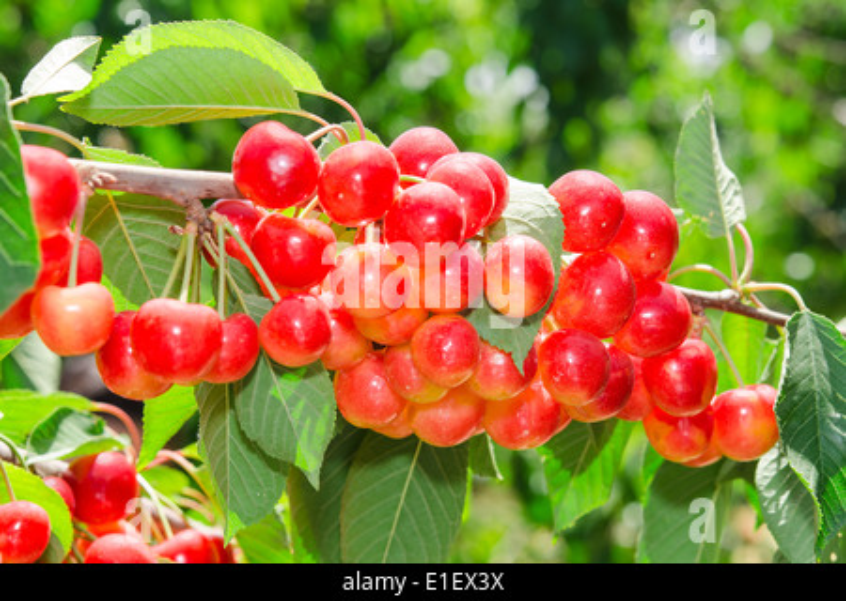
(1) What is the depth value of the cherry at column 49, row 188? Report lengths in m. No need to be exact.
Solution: 0.33 m
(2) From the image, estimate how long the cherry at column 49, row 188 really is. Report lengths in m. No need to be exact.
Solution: 0.02 m
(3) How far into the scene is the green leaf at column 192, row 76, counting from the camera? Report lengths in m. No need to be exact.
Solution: 0.40 m
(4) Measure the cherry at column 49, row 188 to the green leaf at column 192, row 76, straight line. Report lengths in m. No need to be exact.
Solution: 0.08 m
